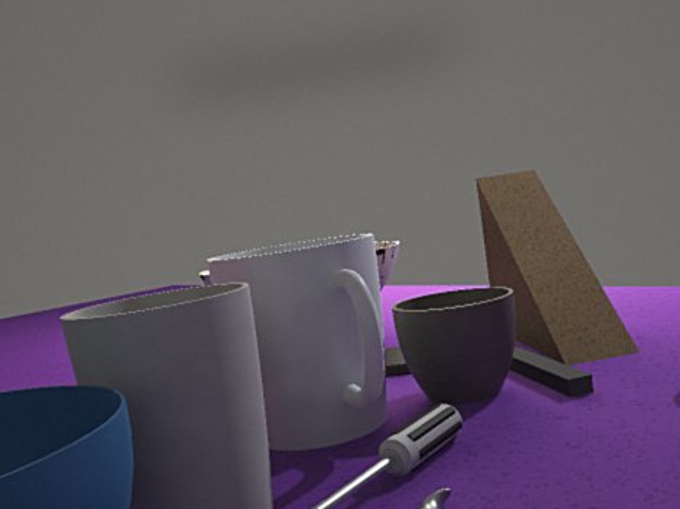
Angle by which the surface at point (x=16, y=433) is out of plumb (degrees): 6°
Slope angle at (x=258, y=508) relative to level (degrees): 84°
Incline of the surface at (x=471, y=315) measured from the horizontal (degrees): 89°
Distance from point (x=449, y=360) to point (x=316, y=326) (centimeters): 8.5 cm
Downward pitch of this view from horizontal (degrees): 3°
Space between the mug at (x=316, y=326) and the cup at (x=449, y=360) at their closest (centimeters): 0.9 cm
